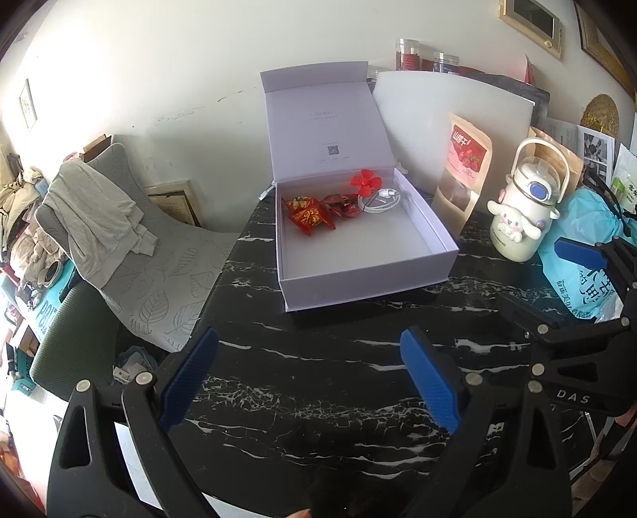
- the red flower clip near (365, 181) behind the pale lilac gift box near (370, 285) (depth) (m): 0.118
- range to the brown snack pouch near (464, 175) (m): 0.293
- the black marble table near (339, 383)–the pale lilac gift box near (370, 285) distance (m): 0.118
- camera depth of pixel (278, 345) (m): 0.268
